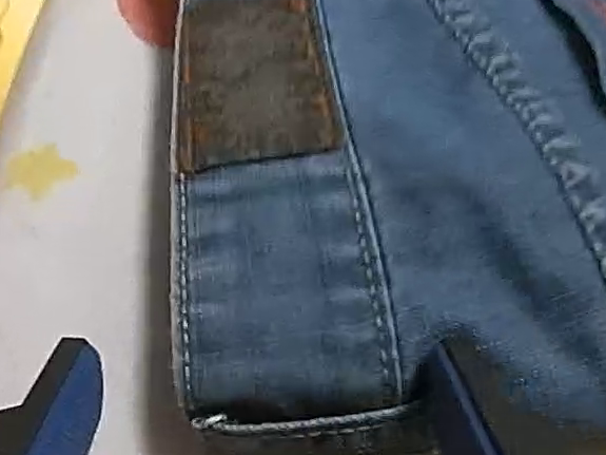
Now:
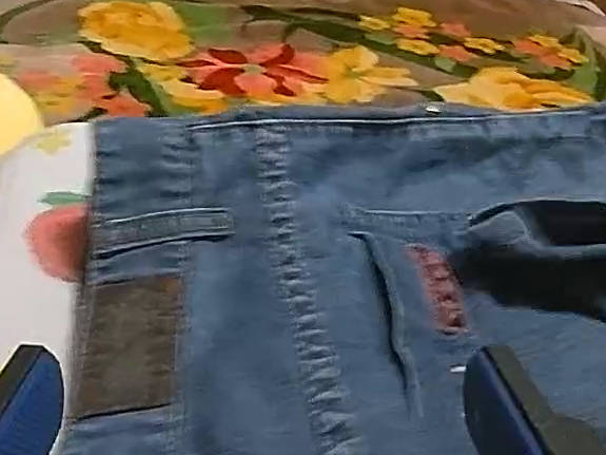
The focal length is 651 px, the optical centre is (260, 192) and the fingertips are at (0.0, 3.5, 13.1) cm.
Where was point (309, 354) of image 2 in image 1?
[517, 98]
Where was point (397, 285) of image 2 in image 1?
[588, 25]
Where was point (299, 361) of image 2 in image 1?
[508, 106]
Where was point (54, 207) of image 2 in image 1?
out of view
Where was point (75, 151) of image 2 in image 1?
out of view
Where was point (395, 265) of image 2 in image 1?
[575, 7]
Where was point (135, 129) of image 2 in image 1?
out of view
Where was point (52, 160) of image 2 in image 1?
out of view
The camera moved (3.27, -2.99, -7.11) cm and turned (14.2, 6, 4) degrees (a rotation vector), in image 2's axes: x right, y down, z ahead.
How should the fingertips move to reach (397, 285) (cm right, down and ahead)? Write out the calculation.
Match in image 1: (588, 25)
Lens distortion: too large to triangulate
Depth by eye ~ 24.6 cm
Right of the camera = (x - centre x) * depth / focal length = (397 - 260) * 24.6 / 651 = 5.2 cm
Down from the camera = (y - centre y) * depth / focal length = (285 - 192) * 24.6 / 651 = 3.5 cm
Offset = (right, down, depth) - fingertips = (5.2, 3.5, 24.6) - (0.0, 3.5, 13.1) = (5.2, 0.0, 11.5) cm
Between the fingers? no
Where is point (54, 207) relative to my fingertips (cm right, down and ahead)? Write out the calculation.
Match in image 1: out of view, so can't triangulate
Depth by eye ~ 32.7 cm
Right of the camera ~ -10.7 cm
Down from the camera ~ 0.8 cm
Offset = (right, down, depth) - fingertips = (-10.7, 0.8, 32.7) - (0.0, 3.5, 13.1) = (-10.7, -2.7, 19.6) cm
Between the fingers? no
